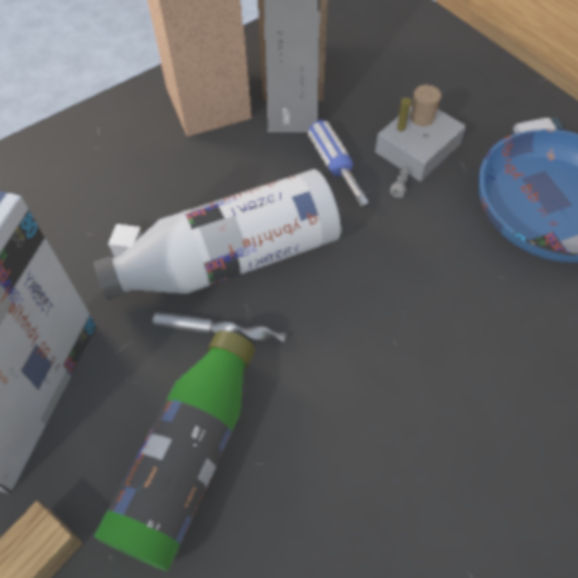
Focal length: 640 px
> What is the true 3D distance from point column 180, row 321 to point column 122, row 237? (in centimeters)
8.6 cm
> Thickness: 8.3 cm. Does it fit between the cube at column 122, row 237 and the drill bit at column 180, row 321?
no
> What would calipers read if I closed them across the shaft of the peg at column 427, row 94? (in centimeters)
2.2 cm
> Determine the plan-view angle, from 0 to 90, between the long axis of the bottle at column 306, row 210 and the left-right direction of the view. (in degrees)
23°
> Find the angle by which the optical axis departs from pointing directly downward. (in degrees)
30°
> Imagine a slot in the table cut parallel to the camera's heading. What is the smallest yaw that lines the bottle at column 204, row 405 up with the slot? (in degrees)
23°
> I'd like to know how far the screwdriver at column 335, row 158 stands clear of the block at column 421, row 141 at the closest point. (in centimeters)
2.9 cm
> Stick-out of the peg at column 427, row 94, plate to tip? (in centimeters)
2.7 cm
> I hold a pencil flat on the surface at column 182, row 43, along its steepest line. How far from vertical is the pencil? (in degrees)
0°
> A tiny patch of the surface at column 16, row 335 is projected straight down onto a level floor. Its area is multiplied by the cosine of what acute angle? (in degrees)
90°
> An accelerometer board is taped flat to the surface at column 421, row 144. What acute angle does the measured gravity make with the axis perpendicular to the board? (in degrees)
1°
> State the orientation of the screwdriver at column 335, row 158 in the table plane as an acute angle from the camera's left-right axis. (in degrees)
67°
